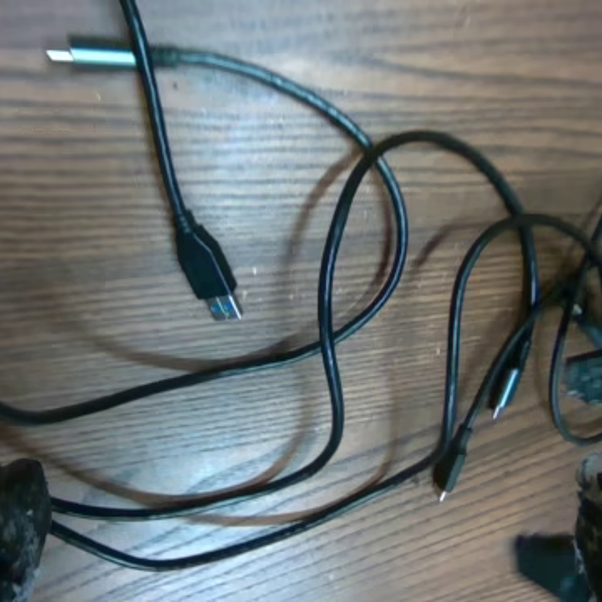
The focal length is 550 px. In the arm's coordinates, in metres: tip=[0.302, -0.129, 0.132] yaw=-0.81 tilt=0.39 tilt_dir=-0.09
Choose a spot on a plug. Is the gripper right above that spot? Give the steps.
Plug: pixel (203, 260)
Where the gripper would land: (218, 318)
Offset right in the image ≈ -0.007 m
Offset up in the image ≈ 0.025 m
Image right, in the arm's axes = (cos(yaw), sin(yaw)) = (cos(-0.81), sin(-0.81)) = (0.689, -0.724)
Image up, in the arm's axes = (-sin(yaw), cos(yaw)) = (0.724, 0.689)
Move = offset right * image right + offset up * image up = -0.007 * (0.689, -0.724) + 0.025 * (0.724, 0.689) = (0.013, 0.022) m
Goal = tip + move = (0.302, -0.129) + (0.013, 0.022) = (0.315, -0.107) m
Length of the move = sqrt(0.013^2 + 0.022^2) = 0.026 m
Lined up (within 0.02 m)? 0.026 >= 0.02, so no
